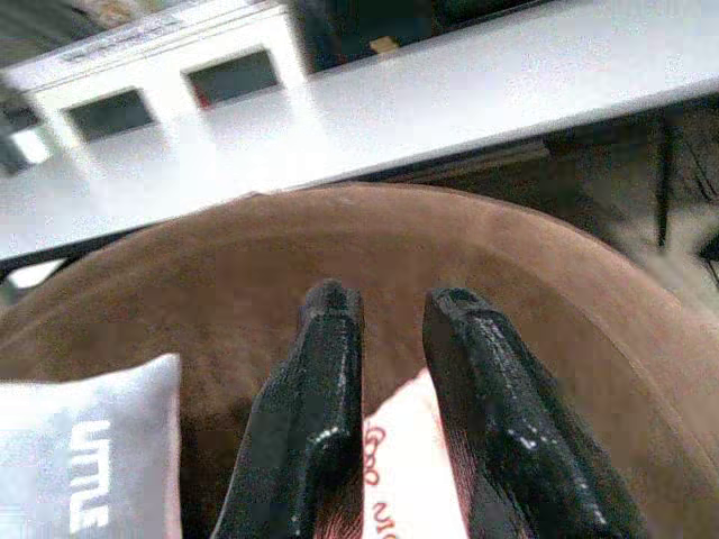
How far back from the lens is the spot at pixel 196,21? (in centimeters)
101.7
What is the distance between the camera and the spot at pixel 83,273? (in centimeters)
51.0
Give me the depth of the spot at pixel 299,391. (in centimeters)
6.3
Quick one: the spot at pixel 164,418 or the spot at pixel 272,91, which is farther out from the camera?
spot at pixel 272,91
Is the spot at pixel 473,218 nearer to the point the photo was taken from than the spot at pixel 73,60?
Yes.
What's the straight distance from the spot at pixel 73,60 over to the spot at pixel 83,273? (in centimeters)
82.6
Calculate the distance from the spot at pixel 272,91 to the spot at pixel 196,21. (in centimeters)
21.6
